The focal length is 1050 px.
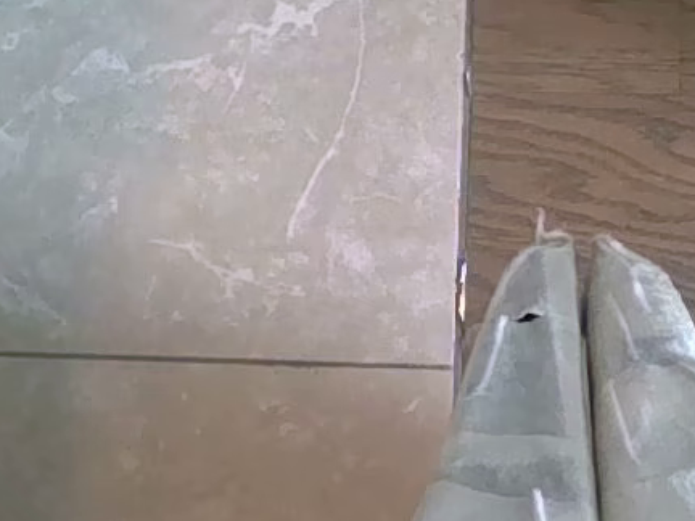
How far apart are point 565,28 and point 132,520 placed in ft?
1.281

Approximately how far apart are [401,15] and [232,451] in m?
0.283

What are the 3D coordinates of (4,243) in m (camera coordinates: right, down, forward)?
(-0.201, -0.009, 0.652)

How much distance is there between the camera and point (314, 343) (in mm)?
618

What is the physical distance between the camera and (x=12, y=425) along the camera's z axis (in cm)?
63.1

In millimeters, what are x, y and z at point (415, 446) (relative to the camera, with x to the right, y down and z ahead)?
(42, 109, 600)

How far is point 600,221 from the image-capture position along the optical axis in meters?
0.610

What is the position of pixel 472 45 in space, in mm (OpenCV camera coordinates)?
(79, -131, 640)

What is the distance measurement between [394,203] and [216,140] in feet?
0.378

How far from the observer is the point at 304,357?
61.7 cm

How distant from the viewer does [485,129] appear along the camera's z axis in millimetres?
631

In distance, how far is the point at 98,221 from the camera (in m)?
0.648

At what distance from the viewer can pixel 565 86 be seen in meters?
0.628

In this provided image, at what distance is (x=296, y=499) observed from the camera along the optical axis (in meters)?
0.601

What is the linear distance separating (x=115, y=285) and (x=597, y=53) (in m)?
0.322

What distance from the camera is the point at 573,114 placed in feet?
2.049

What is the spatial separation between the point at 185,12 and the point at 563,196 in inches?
10.20

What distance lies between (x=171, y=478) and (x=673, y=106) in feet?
1.218
